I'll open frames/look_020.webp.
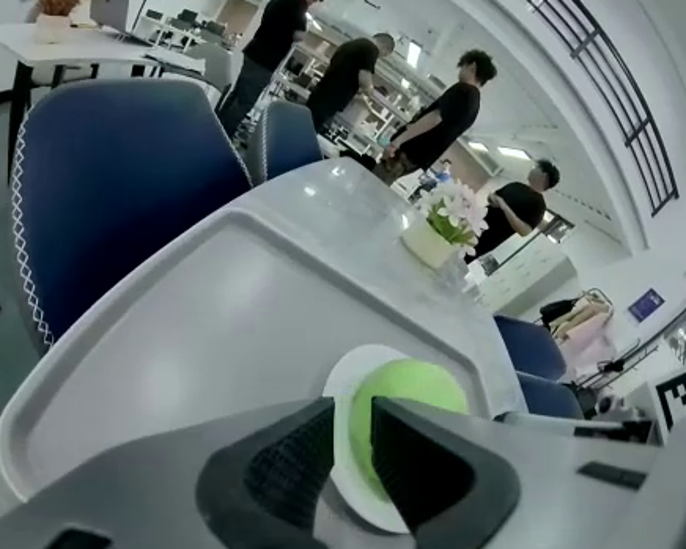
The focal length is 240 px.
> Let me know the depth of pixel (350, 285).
0.267 metres
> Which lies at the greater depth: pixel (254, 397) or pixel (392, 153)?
pixel (392, 153)
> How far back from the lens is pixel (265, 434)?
0.069 metres
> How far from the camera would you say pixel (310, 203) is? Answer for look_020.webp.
0.420 metres
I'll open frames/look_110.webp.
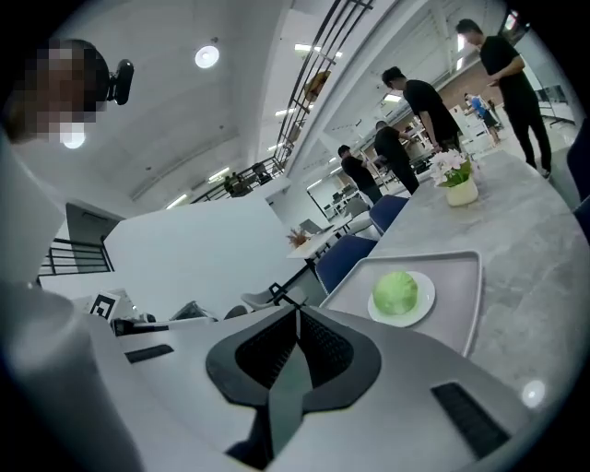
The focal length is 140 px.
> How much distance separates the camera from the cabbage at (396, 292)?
0.258 metres
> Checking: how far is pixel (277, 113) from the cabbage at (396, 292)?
5.378 metres
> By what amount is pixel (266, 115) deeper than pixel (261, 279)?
0.899 metres
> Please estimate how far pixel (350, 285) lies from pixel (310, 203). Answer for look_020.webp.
0.218 metres
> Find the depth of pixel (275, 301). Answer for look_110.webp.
1.118 metres
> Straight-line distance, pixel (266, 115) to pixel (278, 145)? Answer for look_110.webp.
1.074 metres
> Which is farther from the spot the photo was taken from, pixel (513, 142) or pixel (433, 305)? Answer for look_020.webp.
pixel (513, 142)
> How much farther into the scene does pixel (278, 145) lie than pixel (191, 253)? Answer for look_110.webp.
2.010 metres
